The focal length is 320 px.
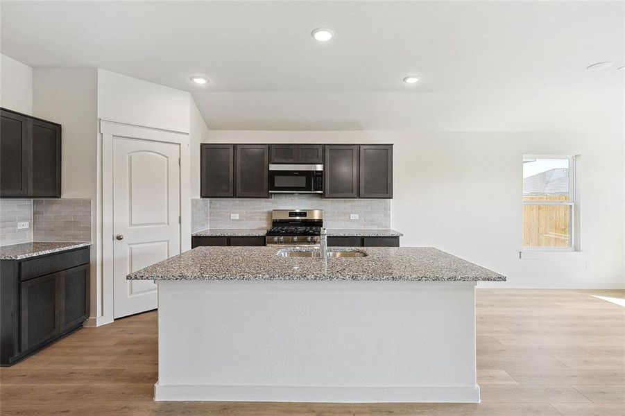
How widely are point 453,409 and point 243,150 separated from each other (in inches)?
150

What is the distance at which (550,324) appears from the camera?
3.44 meters

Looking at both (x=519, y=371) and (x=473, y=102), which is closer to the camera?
(x=519, y=371)

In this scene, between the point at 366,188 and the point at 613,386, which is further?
the point at 366,188

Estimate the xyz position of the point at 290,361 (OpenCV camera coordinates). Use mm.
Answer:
(-145, 1003, 2096)

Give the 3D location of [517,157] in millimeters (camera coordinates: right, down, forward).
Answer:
(3106, -761, 4855)

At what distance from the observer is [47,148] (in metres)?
3.16

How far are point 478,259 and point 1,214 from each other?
5840 millimetres

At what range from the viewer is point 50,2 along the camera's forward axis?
7.45 feet

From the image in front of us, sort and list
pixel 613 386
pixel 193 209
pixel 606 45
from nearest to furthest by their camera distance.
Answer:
pixel 613 386 → pixel 606 45 → pixel 193 209

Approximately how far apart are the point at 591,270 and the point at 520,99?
2886mm

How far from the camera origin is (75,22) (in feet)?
8.27

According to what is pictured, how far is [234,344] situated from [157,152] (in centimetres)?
265

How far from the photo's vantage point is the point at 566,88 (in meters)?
3.81

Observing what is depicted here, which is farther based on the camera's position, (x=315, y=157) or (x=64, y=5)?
(x=315, y=157)

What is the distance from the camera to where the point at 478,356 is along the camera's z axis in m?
2.70

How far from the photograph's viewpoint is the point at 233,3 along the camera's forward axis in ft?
7.43

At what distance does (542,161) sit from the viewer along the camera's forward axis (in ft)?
16.4

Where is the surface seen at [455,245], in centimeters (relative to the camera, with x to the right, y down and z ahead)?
(220, 57, 495)

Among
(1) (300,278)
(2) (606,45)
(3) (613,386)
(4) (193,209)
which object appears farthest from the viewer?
(4) (193,209)

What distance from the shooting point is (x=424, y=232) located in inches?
195

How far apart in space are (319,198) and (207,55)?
254 cm

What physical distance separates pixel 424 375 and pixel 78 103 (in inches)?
159
